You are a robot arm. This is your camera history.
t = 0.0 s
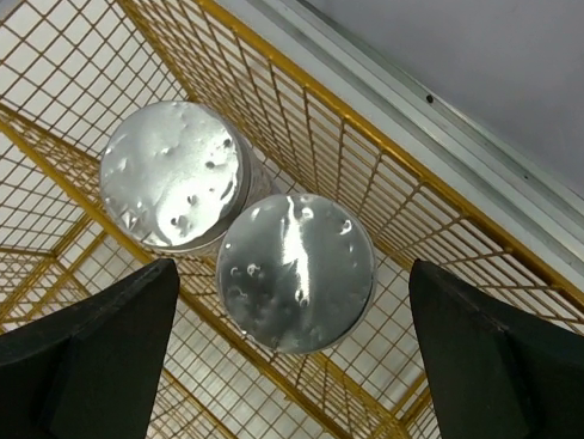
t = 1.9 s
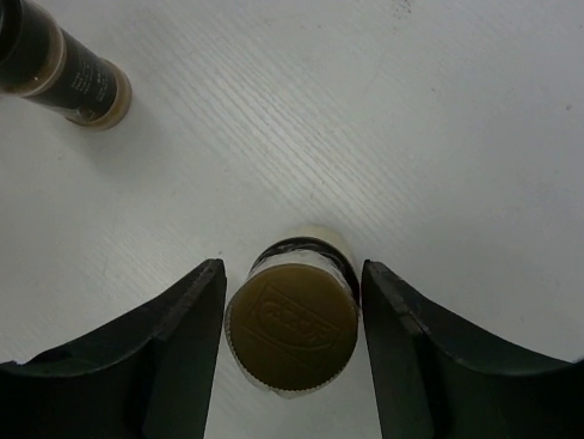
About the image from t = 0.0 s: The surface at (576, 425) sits 2.4 inches from the camera.
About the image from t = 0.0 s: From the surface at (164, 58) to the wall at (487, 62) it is 8.4 inches.
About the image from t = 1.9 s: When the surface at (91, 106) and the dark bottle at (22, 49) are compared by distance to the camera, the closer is the dark bottle at (22, 49).
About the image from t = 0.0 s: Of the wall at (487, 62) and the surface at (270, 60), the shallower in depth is the surface at (270, 60).
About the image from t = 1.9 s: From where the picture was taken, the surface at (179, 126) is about 10.1 inches away.
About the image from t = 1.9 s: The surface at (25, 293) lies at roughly 10.3 inches from the camera.
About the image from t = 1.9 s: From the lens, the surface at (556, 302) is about 9.6 inches away.
